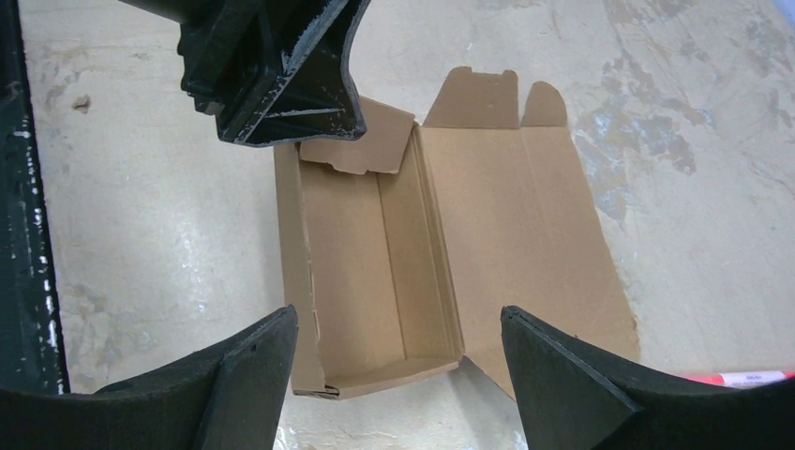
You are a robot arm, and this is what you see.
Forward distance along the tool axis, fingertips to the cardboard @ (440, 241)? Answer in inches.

About 4.4 inches.

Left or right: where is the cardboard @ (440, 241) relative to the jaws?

The answer is right.

